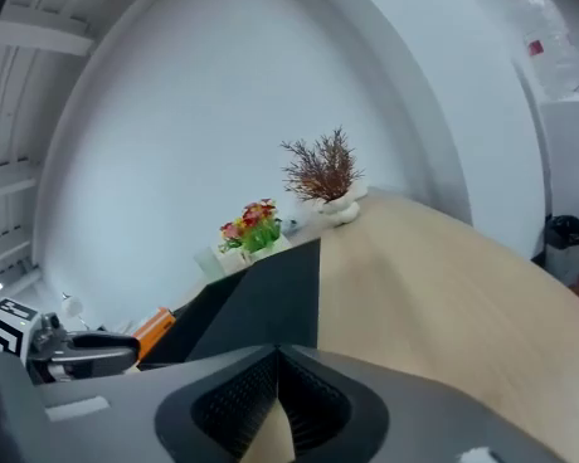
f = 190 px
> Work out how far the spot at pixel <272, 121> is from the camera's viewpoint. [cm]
~86.3 cm
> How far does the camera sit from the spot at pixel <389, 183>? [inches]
~34.4 in
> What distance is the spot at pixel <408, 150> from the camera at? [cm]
~82.2 cm
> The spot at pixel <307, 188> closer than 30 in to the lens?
yes
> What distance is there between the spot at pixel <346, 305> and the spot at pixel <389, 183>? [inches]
~32.3 in
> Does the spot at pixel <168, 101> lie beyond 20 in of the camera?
yes
